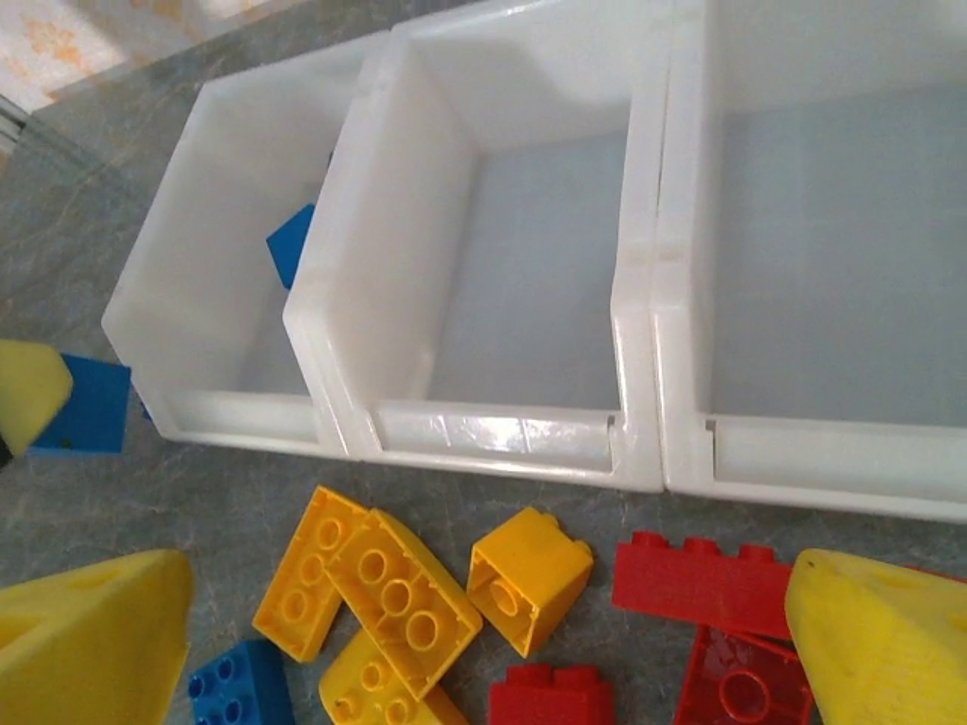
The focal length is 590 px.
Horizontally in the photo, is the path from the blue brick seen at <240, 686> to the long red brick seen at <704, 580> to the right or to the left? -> right
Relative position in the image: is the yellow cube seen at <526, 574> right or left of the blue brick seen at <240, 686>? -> right
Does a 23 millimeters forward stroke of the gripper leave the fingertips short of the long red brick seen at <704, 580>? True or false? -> true
